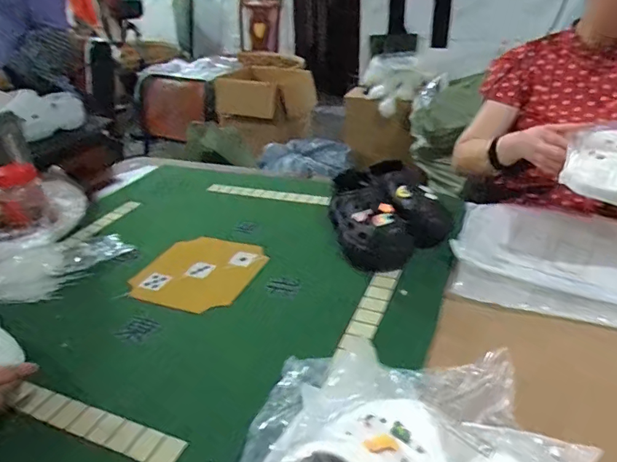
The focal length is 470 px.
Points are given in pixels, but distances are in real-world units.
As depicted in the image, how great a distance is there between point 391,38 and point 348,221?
1756 millimetres

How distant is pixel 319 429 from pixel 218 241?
1.576 feet

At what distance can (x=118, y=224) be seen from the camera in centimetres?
104.6

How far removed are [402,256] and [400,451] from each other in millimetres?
411

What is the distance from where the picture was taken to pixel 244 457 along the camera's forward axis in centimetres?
51.7

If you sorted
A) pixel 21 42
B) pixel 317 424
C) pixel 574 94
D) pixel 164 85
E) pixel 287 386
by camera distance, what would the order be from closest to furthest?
pixel 317 424, pixel 287 386, pixel 574 94, pixel 21 42, pixel 164 85

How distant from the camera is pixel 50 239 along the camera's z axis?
940 millimetres

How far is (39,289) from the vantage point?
80.7 centimetres

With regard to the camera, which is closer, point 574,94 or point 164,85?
point 574,94

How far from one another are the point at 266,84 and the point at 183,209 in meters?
1.303

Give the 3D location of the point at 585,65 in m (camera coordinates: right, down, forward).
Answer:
(0.590, -0.353, 0.996)

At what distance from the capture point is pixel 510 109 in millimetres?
1083

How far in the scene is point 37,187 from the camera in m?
0.969

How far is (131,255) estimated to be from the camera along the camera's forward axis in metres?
0.920

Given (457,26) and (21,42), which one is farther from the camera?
(457,26)

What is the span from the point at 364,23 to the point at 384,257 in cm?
184.3

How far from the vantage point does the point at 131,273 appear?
85.5 centimetres

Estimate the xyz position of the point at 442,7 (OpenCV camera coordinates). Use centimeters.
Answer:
(64.0, -106.8, 222.9)

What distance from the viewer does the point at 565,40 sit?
40.15 inches

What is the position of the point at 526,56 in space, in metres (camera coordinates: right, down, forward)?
(0.490, -0.393, 1.052)

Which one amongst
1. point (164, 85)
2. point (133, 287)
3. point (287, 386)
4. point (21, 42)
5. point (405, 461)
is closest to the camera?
point (405, 461)

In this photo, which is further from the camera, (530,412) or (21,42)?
(21,42)

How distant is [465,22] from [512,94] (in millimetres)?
1372
